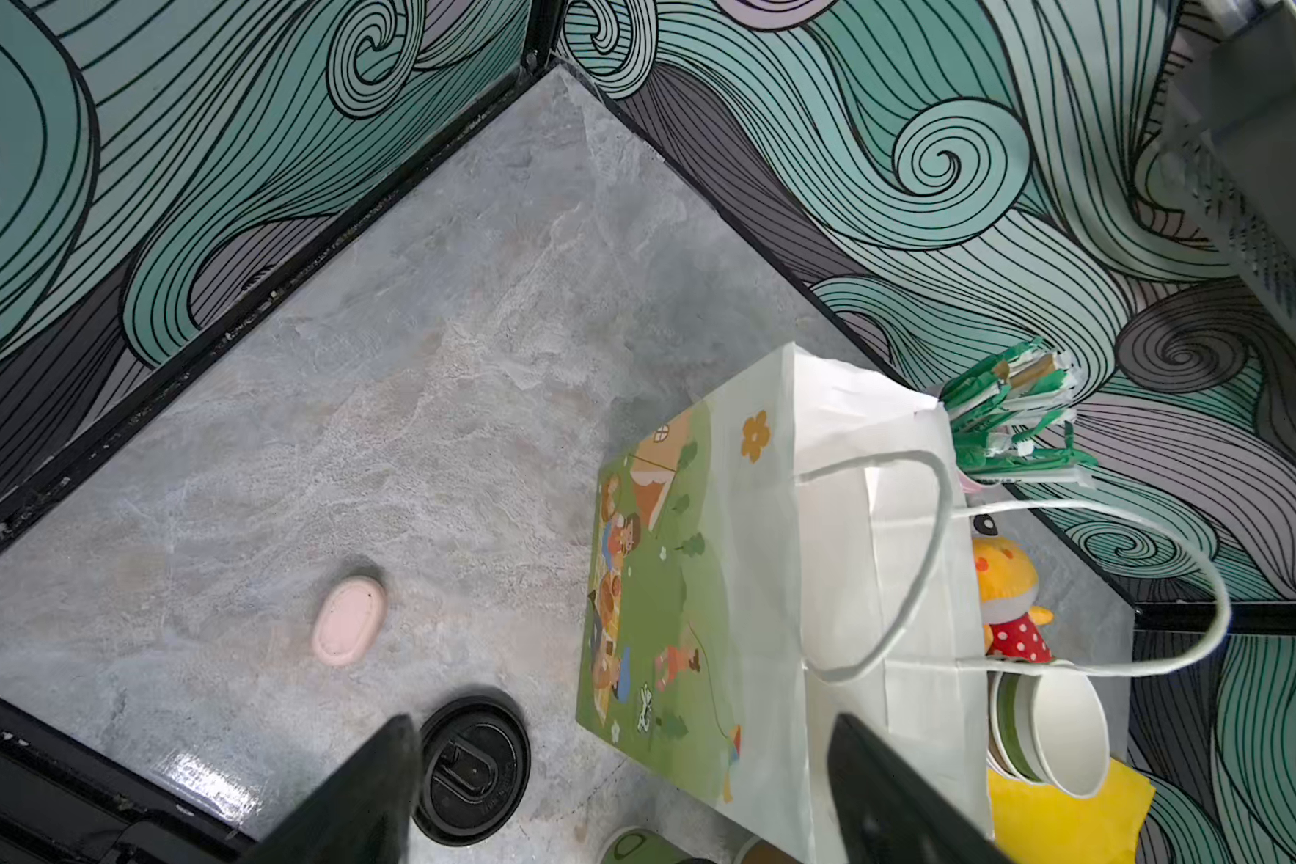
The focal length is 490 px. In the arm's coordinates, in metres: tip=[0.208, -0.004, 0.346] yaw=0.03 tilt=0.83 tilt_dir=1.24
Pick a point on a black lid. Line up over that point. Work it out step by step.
Black lid: pixel (475, 735)
Going straight down, the gripper lands at: (462, 645)
Offset right in the picture ≈ 0.012 m
Offset up in the picture ≈ -0.056 m
Picture right, in the arm's axes = (cos(yaw), sin(yaw)) = (cos(0.03), sin(0.03)) = (1.000, 0.030)
Picture up, in the arm's axes = (-sin(yaw), cos(yaw)) = (-0.030, 1.000)
Move = offset right × picture right + offset up × picture up = 0.012 × (1.000, 0.030) + (-0.056) × (-0.030, 1.000) = (0.014, -0.056) m
Goal = tip + move = (0.208, -0.004) + (0.014, -0.056) = (0.222, -0.060) m
Length of the move = √(0.014² + (-0.056)²) = 0.058 m
Lined up before the move (within 0.02 m)? 0.058 ≥ 0.02, so no
